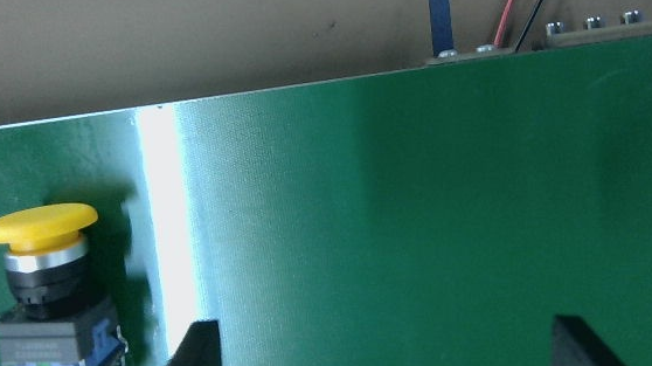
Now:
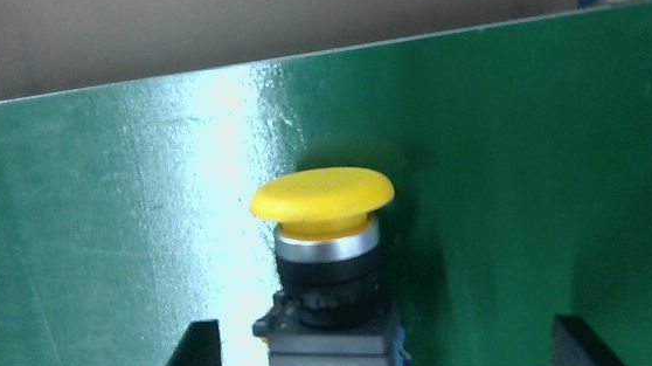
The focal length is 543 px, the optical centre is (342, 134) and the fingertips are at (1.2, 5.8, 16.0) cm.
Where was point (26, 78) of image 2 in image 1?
out of view
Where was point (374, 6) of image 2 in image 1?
[278, 54]
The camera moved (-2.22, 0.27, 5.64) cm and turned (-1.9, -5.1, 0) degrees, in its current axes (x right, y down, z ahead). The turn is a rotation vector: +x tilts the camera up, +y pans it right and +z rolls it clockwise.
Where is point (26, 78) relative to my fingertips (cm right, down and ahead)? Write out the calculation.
In image 1: out of view, so can't triangulate
Depth by eye ≈ 26.7 cm
Right of the camera = (x - centre x) · depth / focal length = (26 - 342) · 26.7 / 543 = -15.5 cm
Down from the camera = (y - centre y) · depth / focal length = (78 - 134) · 26.7 / 543 = -2.8 cm
Offset = (right, down, depth) - fingertips = (-15.5, -2.8, 26.7) - (1.2, 5.8, 16.0) = (-16.7, -8.6, 10.7) cm
If I closed now, would that point be between the fingertips? no
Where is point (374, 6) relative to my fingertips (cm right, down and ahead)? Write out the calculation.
In image 1: (278, 54)
Lens distortion: small
Corrected for the turn = (278, 54) rotated by (1.9, 5.1, 0) degrees = (326, 36)
Shift in x = 326 - 374 = -48 px
Pixels from centre = 326 - 342 = -16 px
Depth = (focal length · move right - pixels from centre · move ahead) / shift = (543 · (-2.22) - (-16) · 5.64) / (-48) = (-1205.46 - (-90.24)) / (-48) = -1115.22 / (-48) = 23.2 cm
Right of the camera = (x - centre x) · depth / focal length = (374 - 342) · 23.2 / 543 = 1.4 cm
Down from the camera = (y - centre y) · depth / focal length = (6 - 134) · 23.2 / 543 = -5.5 cm
Offset = (right, down, depth) - fingertips = (1.4, -5.5, 23.2) - (1.2, 5.8, 16.0) = (0.2, -11.3, 7.2) cm
If I closed now, would that point be between the fingertips? no
